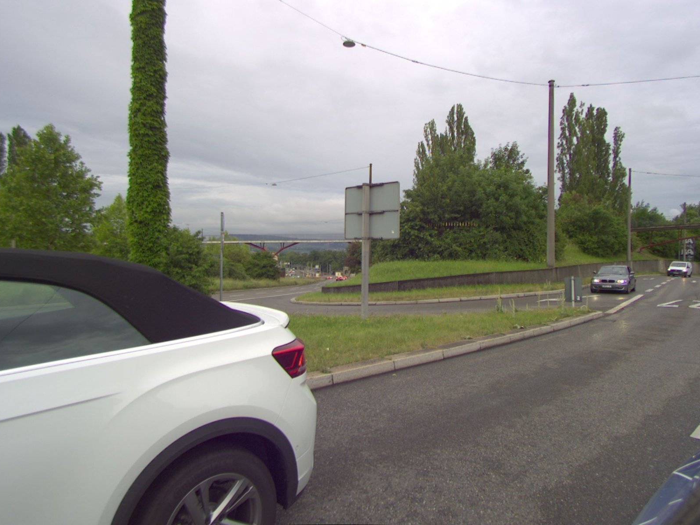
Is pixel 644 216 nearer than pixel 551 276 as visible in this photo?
No

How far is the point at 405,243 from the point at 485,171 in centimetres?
889

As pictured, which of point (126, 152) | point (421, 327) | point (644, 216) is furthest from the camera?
point (644, 216)

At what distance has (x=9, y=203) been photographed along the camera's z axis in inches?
1094

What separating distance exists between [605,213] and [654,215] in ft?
131

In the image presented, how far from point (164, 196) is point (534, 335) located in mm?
10461

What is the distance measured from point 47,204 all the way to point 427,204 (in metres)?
25.4

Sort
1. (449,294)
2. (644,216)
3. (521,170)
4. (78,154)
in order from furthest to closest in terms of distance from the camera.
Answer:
(644,216)
(521,170)
(78,154)
(449,294)

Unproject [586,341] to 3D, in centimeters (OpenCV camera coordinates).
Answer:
(459, 147, 858)

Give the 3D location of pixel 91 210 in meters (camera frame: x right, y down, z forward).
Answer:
(-17.71, -3.45, 29.25)

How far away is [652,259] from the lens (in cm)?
5751

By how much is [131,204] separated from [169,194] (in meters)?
1.11

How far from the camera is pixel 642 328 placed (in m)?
10.4

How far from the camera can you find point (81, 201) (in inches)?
1062

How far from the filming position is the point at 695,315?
12.9 metres

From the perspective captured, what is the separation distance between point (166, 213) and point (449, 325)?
8779 mm

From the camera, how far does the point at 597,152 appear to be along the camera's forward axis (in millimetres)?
67417

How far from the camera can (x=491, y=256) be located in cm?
3049

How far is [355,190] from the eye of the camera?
1279 cm

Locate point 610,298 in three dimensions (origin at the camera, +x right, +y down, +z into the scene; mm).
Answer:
(11256, 1472, 19050)

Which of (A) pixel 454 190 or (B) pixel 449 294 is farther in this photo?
(A) pixel 454 190

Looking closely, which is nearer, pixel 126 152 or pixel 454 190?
pixel 126 152

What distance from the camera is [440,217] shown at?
32881 mm
